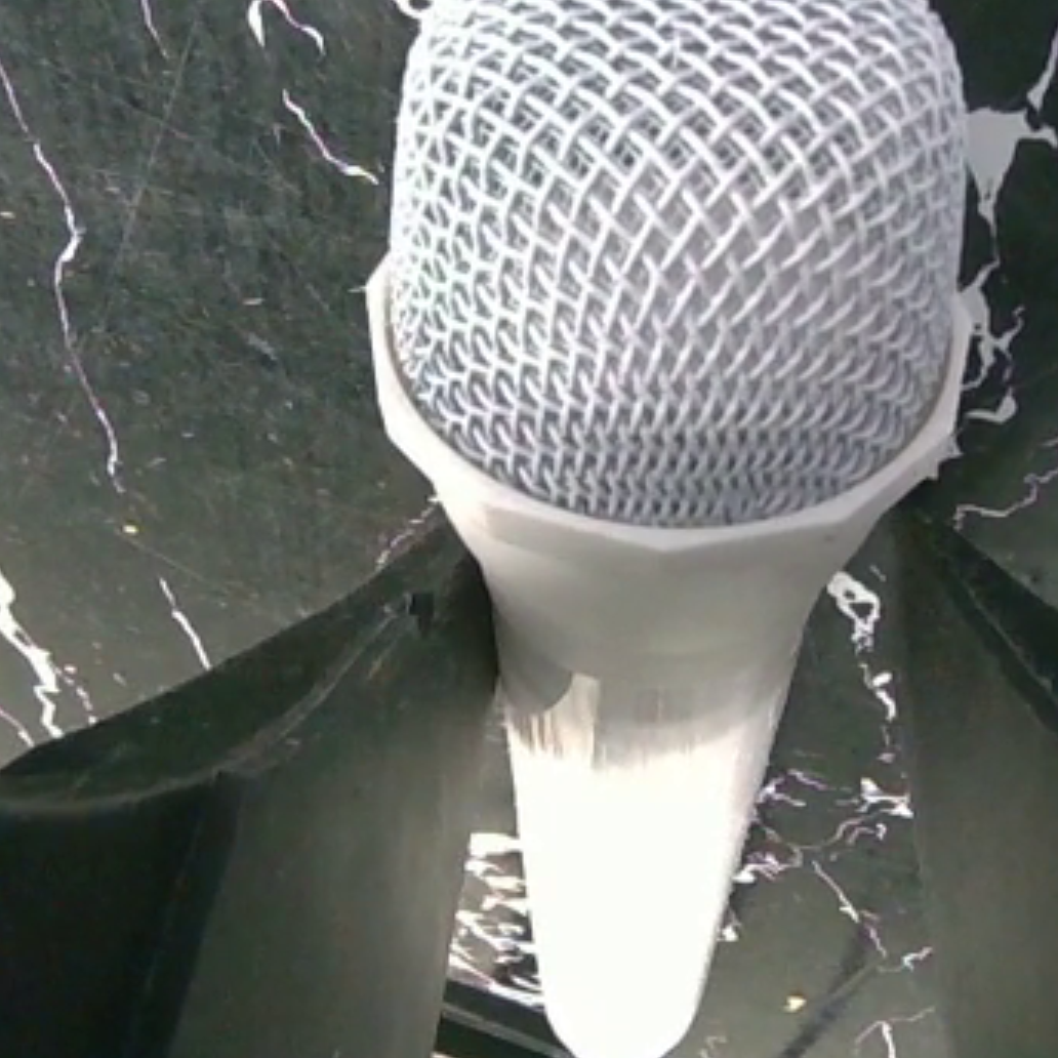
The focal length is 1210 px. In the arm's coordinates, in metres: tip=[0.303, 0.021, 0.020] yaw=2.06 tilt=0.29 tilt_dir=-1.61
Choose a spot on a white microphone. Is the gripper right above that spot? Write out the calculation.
White microphone: at (665, 315)
Where the gripper would land: (693, 532)
Error right in the image ≈ 0.007 m, ignoring height (the point only appears left of the landing spot because of the viewpoint)
Error up in the image ≈ 0.062 m
Image right, in the arm's axes = (cos(yaw), sin(yaw)) = (cos(2.06), sin(2.06)) = (-0.470, 0.883)
Image up, in the arm's axes = (-sin(yaw), cos(yaw)) = (-0.883, -0.470)
Move = error right * image right + error up * image up = 0.007 * (-0.470, 0.883) + 0.062 * (-0.883, -0.470) = (-0.058, -0.023) m
New position = tip + move = (0.303, 0.021) + (-0.058, -0.023) = (0.245, -0.002) m
Distance to move = sqrt((-0.058)^2 + (-0.023)^2) = 0.062 m
Lined up (within 0.02 m)? 0.062 >= 0.02, so no
